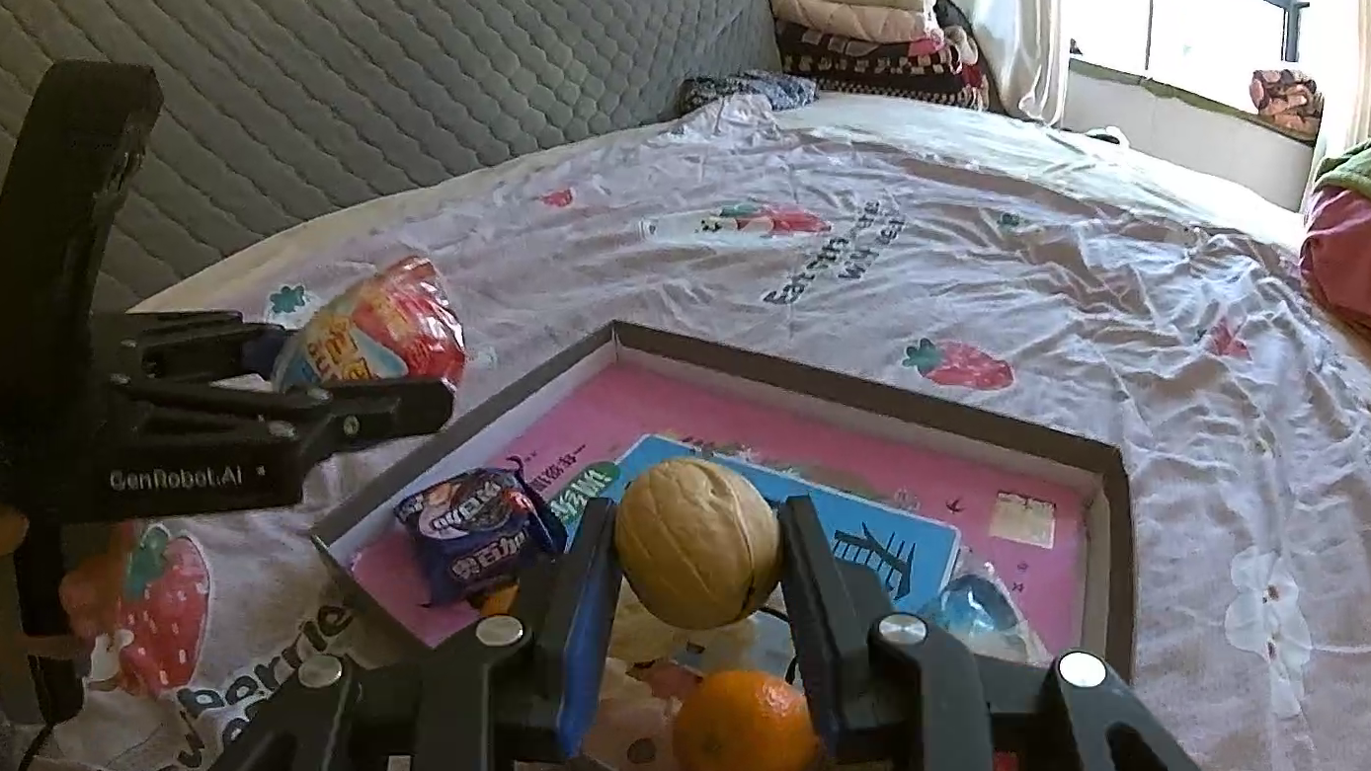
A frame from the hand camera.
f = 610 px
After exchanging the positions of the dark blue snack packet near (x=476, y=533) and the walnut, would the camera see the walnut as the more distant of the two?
Yes.

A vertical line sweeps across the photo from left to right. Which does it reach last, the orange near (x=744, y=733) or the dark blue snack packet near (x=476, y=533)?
The orange.

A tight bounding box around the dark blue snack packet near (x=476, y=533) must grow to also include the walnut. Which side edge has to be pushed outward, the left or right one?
Right.

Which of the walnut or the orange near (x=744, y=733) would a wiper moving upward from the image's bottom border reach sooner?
The orange.

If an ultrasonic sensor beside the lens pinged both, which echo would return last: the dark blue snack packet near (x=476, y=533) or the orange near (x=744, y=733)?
The dark blue snack packet.

